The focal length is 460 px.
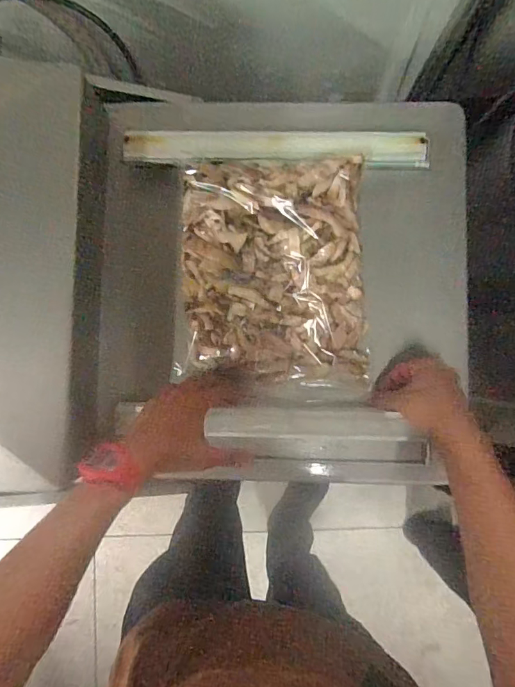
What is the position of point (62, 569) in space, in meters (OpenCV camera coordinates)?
(-0.167, 0.193, 0.389)

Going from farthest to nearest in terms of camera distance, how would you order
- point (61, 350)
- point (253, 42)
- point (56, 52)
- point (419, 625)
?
point (419, 625) → point (253, 42) → point (56, 52) → point (61, 350)

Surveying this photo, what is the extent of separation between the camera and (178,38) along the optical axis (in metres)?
0.904

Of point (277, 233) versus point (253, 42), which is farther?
point (253, 42)

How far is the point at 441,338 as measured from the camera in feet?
2.102

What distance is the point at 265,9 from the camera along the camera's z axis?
91.5 centimetres

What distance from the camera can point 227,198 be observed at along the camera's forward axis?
0.595 metres

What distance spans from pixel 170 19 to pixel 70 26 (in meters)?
0.205

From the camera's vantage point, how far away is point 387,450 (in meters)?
0.626

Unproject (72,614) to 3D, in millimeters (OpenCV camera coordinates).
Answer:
(-577, 845, 1425)

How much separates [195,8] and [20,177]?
57.1cm

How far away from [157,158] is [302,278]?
256mm

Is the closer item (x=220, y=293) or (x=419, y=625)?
(x=220, y=293)

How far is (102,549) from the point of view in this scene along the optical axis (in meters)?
1.389

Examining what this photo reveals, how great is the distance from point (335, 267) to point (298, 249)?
5.4 centimetres

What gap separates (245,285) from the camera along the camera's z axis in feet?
1.972

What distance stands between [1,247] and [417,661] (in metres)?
1.439

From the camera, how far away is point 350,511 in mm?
1376

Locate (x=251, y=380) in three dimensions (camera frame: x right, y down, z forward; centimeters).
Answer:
(-0.8, 5.0, 62.2)

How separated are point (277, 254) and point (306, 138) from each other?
0.177 metres

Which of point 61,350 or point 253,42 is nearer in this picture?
point 61,350

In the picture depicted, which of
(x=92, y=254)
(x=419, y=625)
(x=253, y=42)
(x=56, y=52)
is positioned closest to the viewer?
(x=92, y=254)

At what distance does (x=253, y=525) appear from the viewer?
137.7cm
